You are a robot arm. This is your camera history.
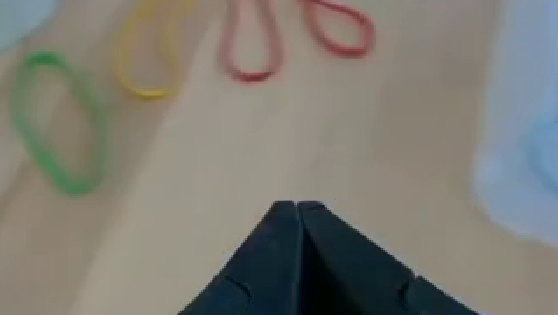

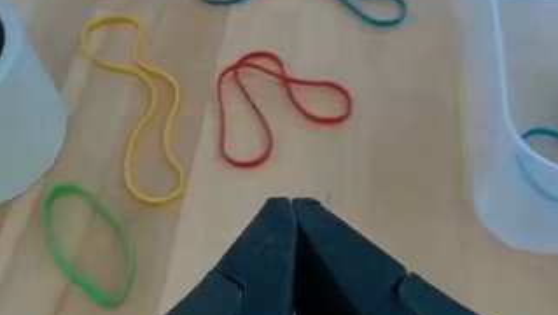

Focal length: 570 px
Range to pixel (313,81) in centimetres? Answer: 33.2cm
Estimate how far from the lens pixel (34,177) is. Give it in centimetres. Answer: 29.8cm
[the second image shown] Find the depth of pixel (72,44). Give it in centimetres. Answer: 35.8cm
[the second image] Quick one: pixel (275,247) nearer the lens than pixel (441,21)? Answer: yes
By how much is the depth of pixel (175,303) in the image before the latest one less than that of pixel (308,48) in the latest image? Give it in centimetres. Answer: 11.7cm
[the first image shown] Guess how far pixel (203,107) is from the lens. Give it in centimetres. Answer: 26.8cm
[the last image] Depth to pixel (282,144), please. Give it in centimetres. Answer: 31.0cm
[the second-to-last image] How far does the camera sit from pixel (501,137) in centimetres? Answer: 28.2cm
